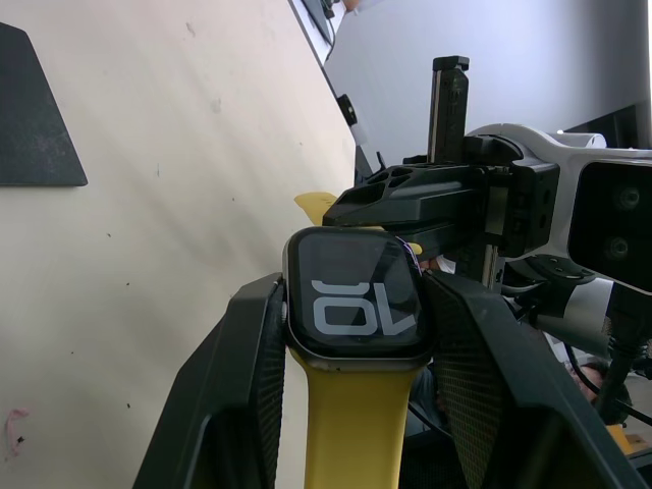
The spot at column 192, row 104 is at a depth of 0.228 m.
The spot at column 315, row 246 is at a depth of 0.100 m.
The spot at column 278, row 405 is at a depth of 0.078 m.
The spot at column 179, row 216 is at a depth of 0.188 m.
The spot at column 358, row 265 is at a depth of 0.098 m.
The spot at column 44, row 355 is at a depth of 0.114 m.
